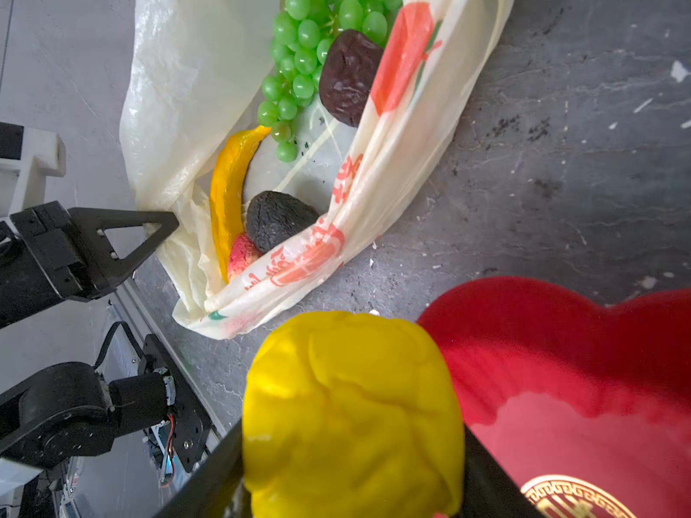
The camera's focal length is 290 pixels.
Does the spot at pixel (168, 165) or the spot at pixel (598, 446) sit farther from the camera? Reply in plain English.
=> Given the spot at pixel (168, 165) and the spot at pixel (598, 446), the farther one from the lens is the spot at pixel (168, 165).
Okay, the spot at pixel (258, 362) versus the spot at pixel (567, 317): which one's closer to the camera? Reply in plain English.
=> Weighing the spot at pixel (258, 362) against the spot at pixel (567, 317) for camera distance, the nearer is the spot at pixel (258, 362).
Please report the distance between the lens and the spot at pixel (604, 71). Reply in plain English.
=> The distance from the camera to the spot at pixel (604, 71) is 15.0 centimetres.
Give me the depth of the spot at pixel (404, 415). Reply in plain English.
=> The camera sees the spot at pixel (404, 415) at a depth of 7.0 centimetres.
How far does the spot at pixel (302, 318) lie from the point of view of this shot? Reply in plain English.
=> The spot at pixel (302, 318) lies at roughly 8.7 centimetres from the camera.
